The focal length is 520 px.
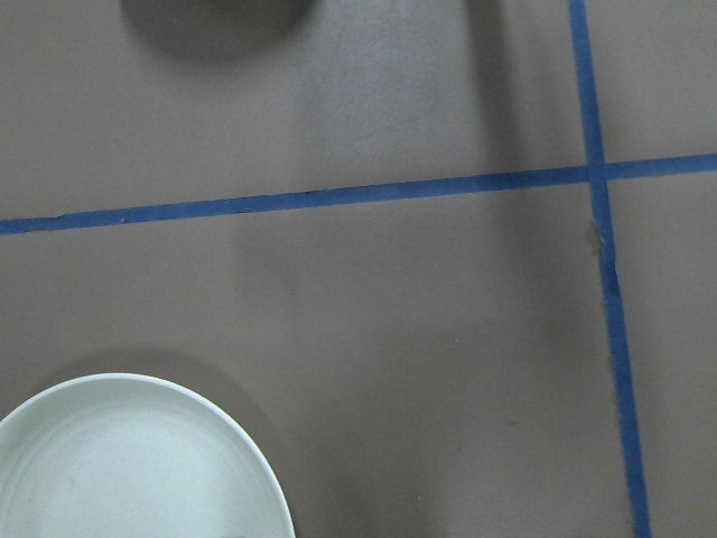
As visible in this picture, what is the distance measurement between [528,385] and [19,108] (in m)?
0.373

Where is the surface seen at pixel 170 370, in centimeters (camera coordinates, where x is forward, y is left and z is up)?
(32.2, 11.7, -6.4)

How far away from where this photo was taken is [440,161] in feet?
1.046

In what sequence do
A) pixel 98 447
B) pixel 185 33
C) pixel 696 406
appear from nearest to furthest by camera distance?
pixel 696 406 → pixel 98 447 → pixel 185 33

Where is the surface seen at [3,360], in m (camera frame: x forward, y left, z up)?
(0.331, 0.228, -0.060)

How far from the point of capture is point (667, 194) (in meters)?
0.306

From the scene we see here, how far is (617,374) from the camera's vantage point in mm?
299

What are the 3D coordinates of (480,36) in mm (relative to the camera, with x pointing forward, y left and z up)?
(324, -76, 145)

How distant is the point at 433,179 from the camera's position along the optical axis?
1.042ft

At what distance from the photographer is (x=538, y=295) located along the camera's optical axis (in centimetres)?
30.7

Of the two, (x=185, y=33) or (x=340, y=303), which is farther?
(x=185, y=33)

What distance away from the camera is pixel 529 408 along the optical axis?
0.989 ft

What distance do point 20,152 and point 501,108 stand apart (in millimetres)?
314

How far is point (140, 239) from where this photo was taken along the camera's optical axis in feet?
1.082

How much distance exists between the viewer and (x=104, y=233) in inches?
13.07

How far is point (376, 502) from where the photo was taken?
0.303 meters

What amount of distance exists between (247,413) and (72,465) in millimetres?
114

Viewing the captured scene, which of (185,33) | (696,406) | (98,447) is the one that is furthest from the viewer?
(185,33)

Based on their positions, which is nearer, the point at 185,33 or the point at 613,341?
the point at 613,341

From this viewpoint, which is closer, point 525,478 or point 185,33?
point 525,478

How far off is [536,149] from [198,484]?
0.288 meters

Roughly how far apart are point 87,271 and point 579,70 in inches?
13.10

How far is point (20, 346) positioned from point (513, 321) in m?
0.310
